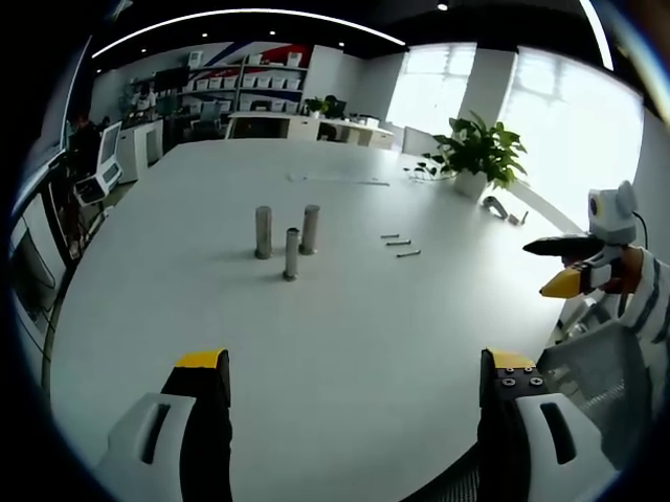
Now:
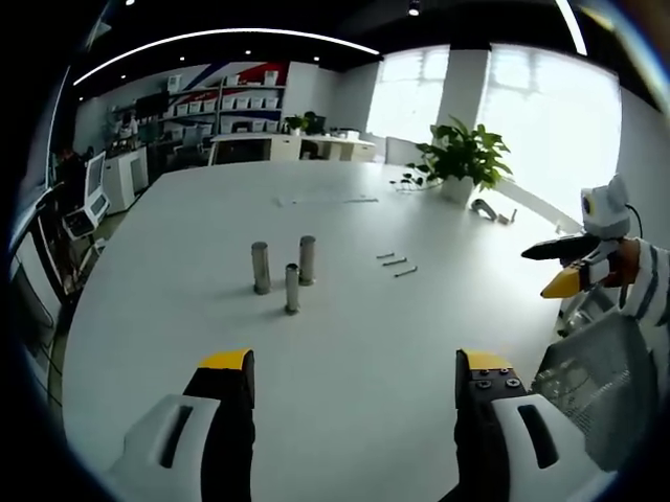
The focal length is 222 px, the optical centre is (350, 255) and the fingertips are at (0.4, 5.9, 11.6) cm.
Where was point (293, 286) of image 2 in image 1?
[293, 251]
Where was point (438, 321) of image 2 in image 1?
[437, 307]
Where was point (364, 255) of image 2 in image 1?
[370, 235]
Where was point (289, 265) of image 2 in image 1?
[290, 229]
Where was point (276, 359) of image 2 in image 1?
[271, 325]
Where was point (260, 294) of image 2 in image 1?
[260, 259]
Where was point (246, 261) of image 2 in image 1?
[249, 228]
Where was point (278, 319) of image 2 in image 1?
[276, 284]
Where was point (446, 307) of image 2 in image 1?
[447, 295]
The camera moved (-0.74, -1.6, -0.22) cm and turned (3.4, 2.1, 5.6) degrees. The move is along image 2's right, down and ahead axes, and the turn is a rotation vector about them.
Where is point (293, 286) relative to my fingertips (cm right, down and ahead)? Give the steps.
Match in image 1: (293, 251)
Lens distortion: small
Without the rotation = (293, 251) rotated by (-3.4, -2.1, -5.6) degrees = (285, 270)
Shift in y = 270 - 286 = -16 px
Pixels from centre = 270 - 255 = 15 px
Depth = (focal length * move down - pixels from centre * move ahead) / shift = (222 * (-1.6) - 15 * (-0.22)) / (-16) = (-355.2 - (-3.3)) / (-16) = -351.9 / (-16) = 22.0 cm
Right of the camera ~ -5.9 cm
Down from the camera ~ 3.1 cm
From the fingertips = (right, down, depth) - fingertips = (-5.9, 3.1, 22.0) - (0.4, 5.9, 11.6) = (-6.3, -2.8, 10.4) cm
Between the fingers? no
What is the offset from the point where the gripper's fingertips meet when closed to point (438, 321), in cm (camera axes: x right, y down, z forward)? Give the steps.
Match in image 1: (437, 307)
Lens distortion: small
Without the rotation = (437, 307) rotated by (-3.4, -2.1, -5.6) degrees = (434, 312)
Shift in y = 312 - 321 = -9 px, too small to triangulate
Estimated depth ~ 26.8 cm
Right of the camera ~ 11.5 cm
Down from the camera ~ 8.7 cm
From the fingertips = (right, down, depth) - fingertips = (11.5, 8.7, 26.8) - (0.4, 5.9, 11.6) = (11.1, 2.8, 15.2) cm
Between the fingers? no
